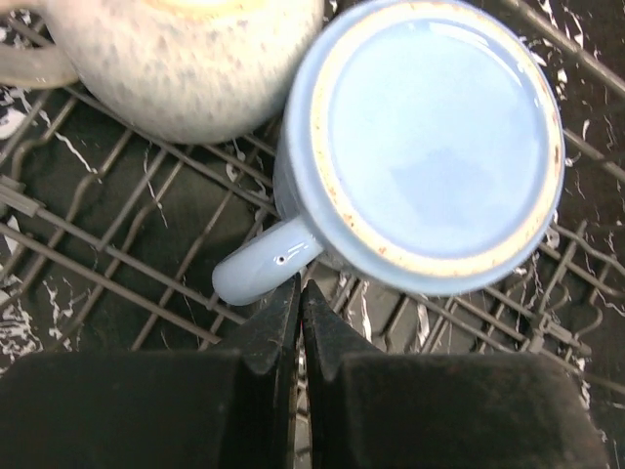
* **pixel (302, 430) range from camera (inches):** 8.1
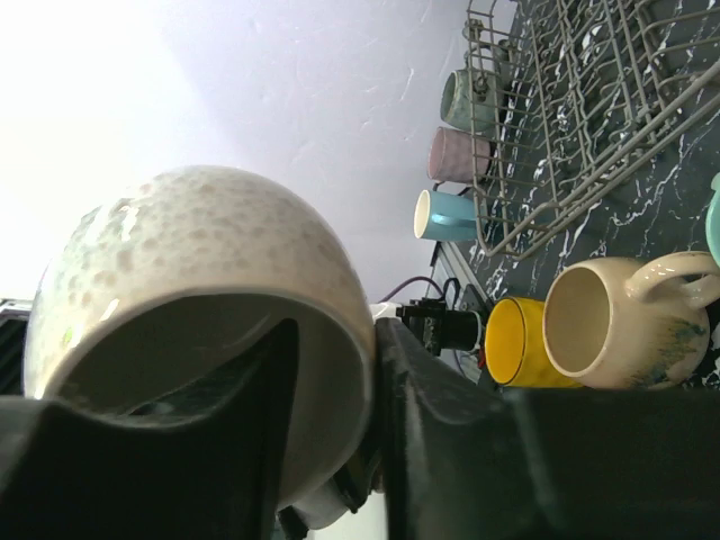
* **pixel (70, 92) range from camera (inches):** 29.8
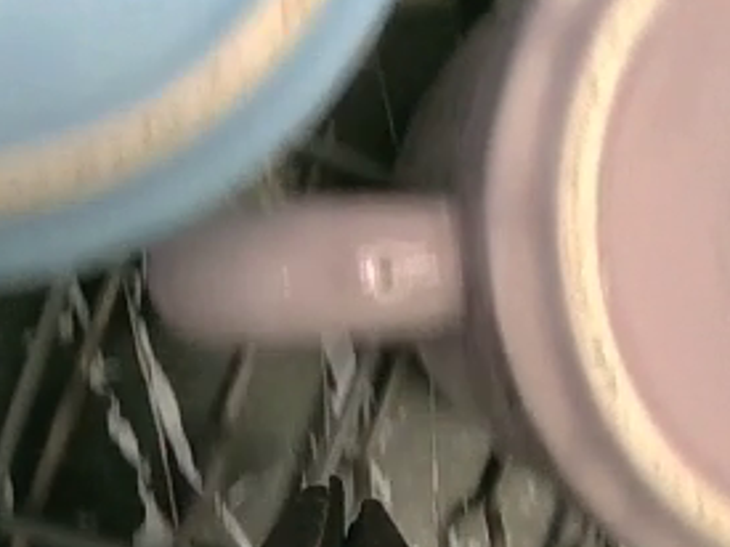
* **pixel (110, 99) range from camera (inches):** 4.0
